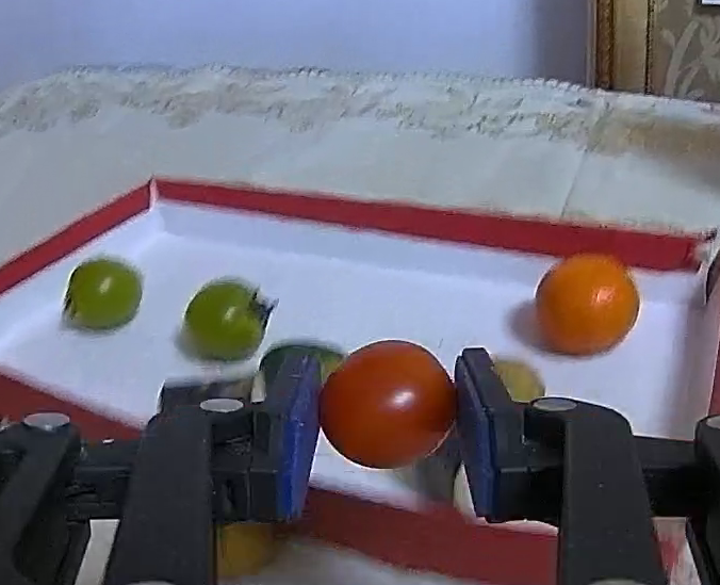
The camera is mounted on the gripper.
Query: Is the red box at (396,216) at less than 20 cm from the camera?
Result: No.
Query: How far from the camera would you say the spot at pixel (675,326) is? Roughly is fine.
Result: 33 cm.
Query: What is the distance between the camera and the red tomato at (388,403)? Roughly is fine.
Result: 12 cm.
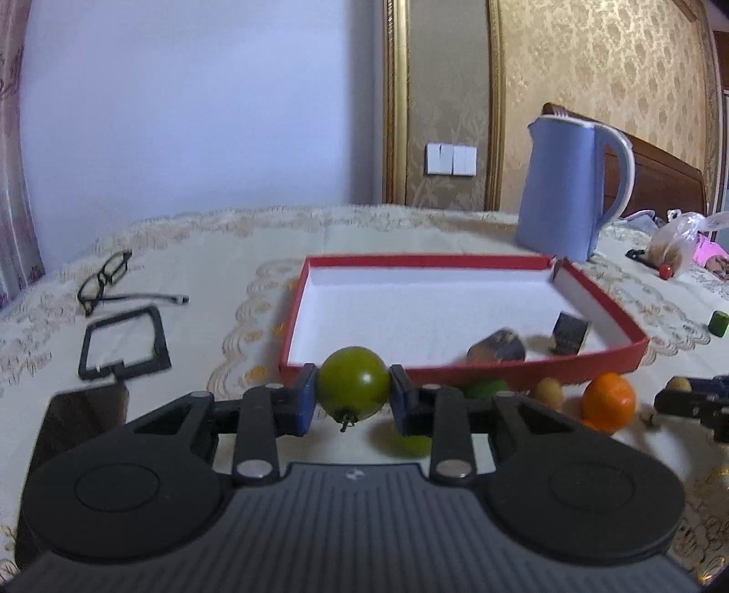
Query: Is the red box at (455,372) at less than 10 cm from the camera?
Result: No.
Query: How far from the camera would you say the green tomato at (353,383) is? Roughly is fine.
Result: 13 cm.
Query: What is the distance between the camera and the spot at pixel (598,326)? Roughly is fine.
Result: 29 cm.
